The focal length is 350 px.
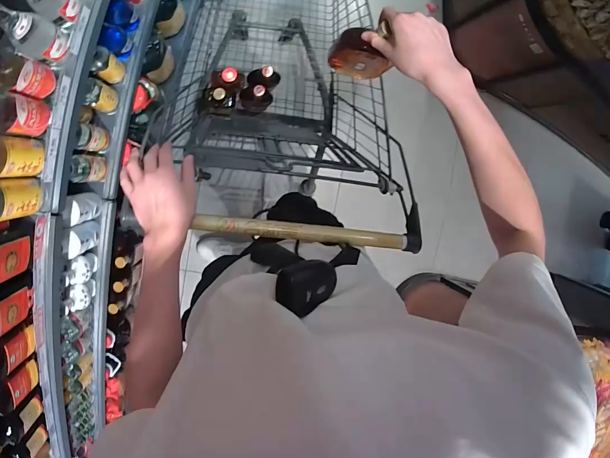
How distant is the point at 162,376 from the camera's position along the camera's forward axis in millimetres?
404

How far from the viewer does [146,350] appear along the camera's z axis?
39.7 cm

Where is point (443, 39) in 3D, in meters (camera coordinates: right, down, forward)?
(0.197, -0.248, 0.389)

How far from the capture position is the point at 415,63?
0.40m

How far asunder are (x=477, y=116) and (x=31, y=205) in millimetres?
693

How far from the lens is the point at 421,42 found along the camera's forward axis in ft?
1.29

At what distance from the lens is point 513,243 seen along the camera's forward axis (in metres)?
0.39

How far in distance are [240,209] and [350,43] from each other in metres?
1.05

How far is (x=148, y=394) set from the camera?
1.276ft

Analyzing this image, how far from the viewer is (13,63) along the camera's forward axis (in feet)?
1.11

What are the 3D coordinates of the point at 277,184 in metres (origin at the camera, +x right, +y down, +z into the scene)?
(-0.109, -0.176, 1.373)

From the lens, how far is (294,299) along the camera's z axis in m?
0.38

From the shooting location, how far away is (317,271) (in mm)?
417

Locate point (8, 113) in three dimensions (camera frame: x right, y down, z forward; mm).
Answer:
(-435, -183, 358)
